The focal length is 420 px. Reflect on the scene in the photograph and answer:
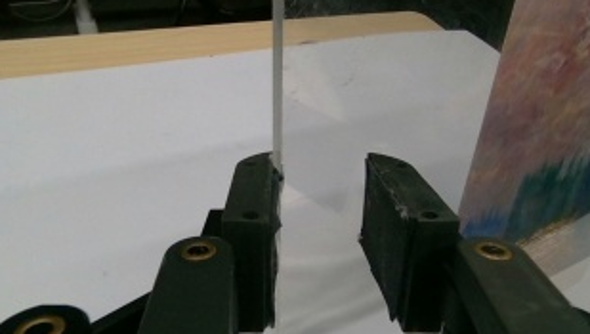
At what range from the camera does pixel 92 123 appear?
1.156 ft

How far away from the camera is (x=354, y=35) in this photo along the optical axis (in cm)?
10.1

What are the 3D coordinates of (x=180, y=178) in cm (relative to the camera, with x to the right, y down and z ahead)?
(-9.1, 0.9, 32.8)

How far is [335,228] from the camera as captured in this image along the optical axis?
12.2 cm

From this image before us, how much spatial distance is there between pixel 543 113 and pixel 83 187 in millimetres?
292

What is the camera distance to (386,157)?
0.383ft

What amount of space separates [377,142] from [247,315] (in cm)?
6.2

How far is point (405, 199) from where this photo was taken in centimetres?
8.9

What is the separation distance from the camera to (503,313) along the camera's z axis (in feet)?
0.196

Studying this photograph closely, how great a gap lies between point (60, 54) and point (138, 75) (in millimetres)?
95

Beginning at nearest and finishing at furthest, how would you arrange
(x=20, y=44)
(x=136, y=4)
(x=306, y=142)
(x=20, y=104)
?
(x=306, y=142) < (x=20, y=104) < (x=20, y=44) < (x=136, y=4)

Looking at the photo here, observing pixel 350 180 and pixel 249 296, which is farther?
pixel 350 180

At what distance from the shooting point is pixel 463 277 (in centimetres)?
7.3

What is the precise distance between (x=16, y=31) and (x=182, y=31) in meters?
1.315

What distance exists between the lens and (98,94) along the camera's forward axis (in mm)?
379

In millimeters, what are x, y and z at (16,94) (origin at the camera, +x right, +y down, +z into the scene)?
(-241, -62, 359)

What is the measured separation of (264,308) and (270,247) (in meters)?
0.013

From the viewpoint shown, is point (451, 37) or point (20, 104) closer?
point (451, 37)

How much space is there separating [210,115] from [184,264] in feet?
1.078

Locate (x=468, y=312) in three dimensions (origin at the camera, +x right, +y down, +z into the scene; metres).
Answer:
(0.030, 0.025, 0.070)

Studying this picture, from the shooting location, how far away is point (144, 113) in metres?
0.373

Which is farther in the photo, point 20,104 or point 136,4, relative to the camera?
point 136,4

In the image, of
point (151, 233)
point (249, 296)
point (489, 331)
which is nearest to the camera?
point (489, 331)
